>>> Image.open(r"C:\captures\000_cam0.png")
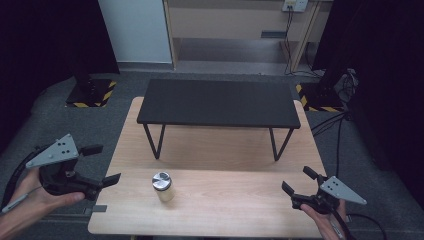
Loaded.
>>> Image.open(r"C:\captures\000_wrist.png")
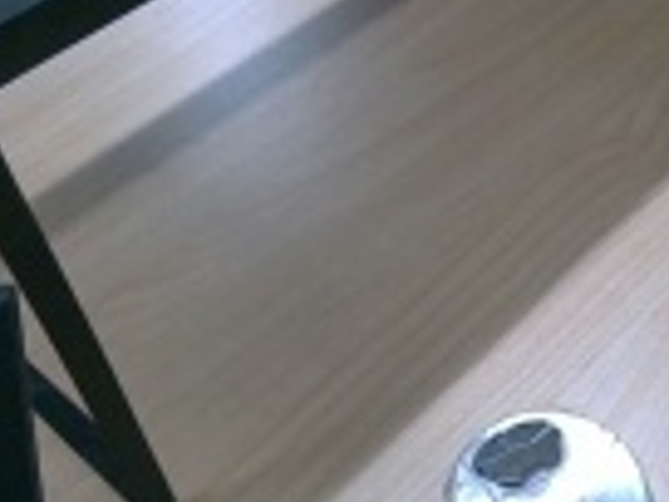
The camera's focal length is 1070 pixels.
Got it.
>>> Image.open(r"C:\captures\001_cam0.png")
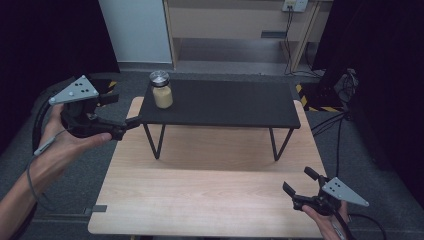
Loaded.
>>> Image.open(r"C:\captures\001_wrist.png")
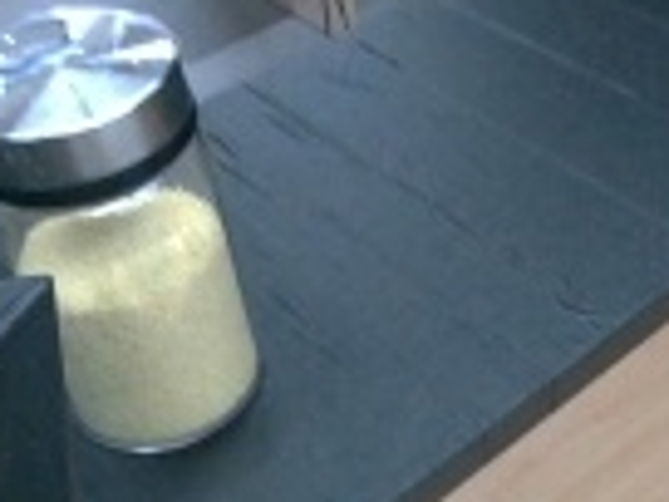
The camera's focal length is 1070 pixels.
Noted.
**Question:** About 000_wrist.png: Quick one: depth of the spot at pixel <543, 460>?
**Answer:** Roughly 27.2 centimeters from the viewpoint.

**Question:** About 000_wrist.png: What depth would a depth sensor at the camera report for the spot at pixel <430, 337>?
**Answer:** Looks like 41.3 centimeters.

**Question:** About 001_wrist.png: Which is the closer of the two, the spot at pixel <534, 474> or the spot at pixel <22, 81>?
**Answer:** The spot at pixel <22, 81> is nearer the lens.

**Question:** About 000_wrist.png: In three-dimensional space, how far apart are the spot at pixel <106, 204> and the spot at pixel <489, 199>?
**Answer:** roughly 16.9 centimeters

